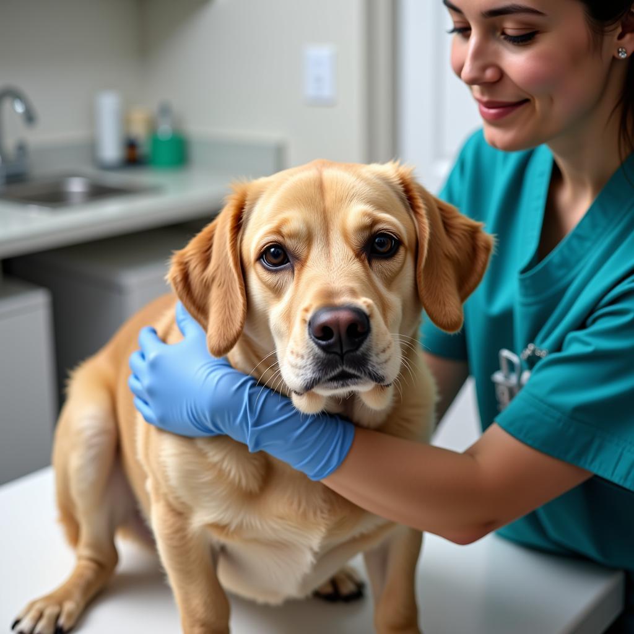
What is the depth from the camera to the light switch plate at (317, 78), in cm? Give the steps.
Edge pixels: (319, 44), (319, 105)
Actual size across the line of sight: about 18.3 cm
Size in pixels = 105 - 44 = 61 px
Focal length: about 810 px
Depth = focal length * actual size / size in pixels = 810 * 18.3 / 61 = 243.0 cm
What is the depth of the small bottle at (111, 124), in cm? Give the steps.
Edge pixels: (107, 90), (110, 167)
Actual size across the line of sight: about 27.1 cm
Size in pixels = sqrt((110 - 107)^2 + (167 - 90)^2) = 77 px
Depth = focal length * actual size / size in pixels = 810 * 27.1 / 77 = 285.1 cm
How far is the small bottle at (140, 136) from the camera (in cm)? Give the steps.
Edge pixels: (139, 107), (137, 164)
Actual size across the line of sight: about 20.5 cm
Size in pixels = sqrt((139 - 137)^2 + (164 - 107)^2) = 57 px
Depth = focal length * actual size / size in pixels = 810 * 20.5 / 57 = 291.3 cm
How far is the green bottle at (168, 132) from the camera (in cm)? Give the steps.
Edge pixels: (167, 102), (161, 169)
Actual size across the line of sight: about 23.4 cm
Size in pixels = sqrt((167 - 161)^2 + (169 - 102)^2) = 67 px
Depth = focal length * actual size / size in pixels = 810 * 23.4 / 67 = 282.9 cm
